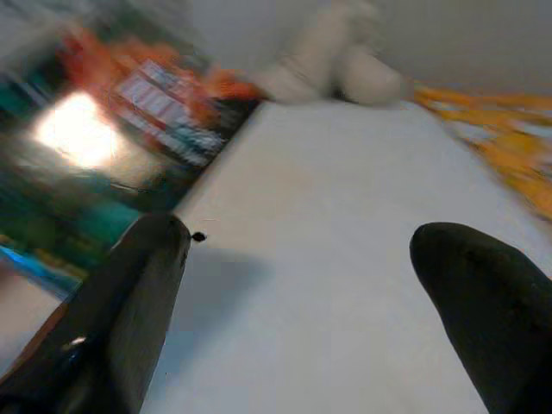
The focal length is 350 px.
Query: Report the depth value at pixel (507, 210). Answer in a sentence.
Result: Pixel (507, 210) sits 21.6 in from the camera.
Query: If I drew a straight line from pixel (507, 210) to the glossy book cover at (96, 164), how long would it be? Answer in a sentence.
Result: In the real scene, pixel (507, 210) and the glossy book cover at (96, 164) are separated by 22.9 in, point to point.
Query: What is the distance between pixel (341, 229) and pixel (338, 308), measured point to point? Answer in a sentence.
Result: Between pixel (341, 229) and pixel (338, 308), the distance is 6.0 in.
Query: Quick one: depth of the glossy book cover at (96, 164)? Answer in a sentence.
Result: The depth at the glossy book cover at (96, 164) is 8.7 in.
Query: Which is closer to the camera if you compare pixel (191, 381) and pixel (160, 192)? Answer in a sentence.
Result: Of pixel (160, 192) and pixel (191, 381), the one nearer the lens is pixel (160, 192).
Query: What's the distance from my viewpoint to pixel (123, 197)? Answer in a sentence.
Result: Along the camera's viewing axis, pixel (123, 197) is 8.6 in out.
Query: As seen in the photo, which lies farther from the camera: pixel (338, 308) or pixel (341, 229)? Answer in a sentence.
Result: Of pixel (338, 308) and pixel (341, 229), the camera is farther from pixel (341, 229).
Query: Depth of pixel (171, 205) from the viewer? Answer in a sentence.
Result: The camera is separated from pixel (171, 205) by 8.9 in.
